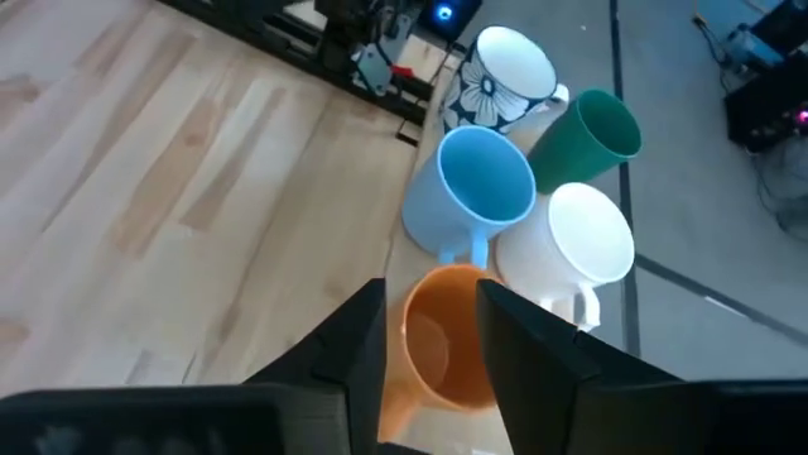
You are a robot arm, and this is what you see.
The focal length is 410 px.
Input: Looking down the gripper's axis, how far ahead of the tips is the orange cup at pixel 434,341? No need to be exact.
Output: About 16 cm along the axis.
Input: How far above or below the gripper's pointing line is the orange cup at pixel 434,341 in the wrist camera image? No need to be exact.
Output: It's 14 cm down.
